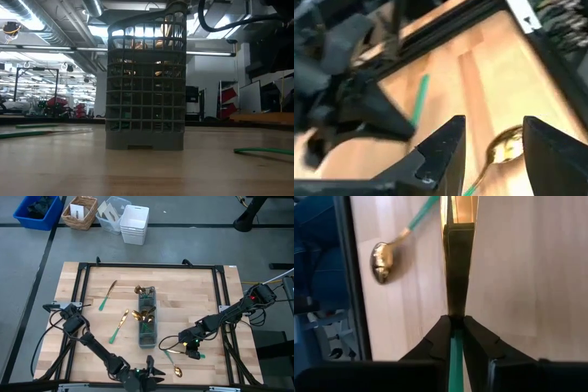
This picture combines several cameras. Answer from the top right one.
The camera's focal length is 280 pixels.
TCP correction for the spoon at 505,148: right: 1.1 in and down: 3.2 in
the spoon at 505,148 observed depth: 9.3 in
